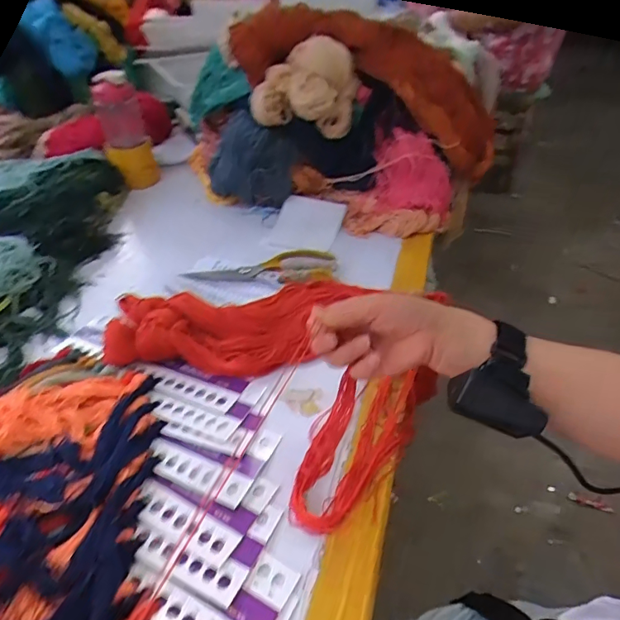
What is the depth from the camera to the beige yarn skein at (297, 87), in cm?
74.2
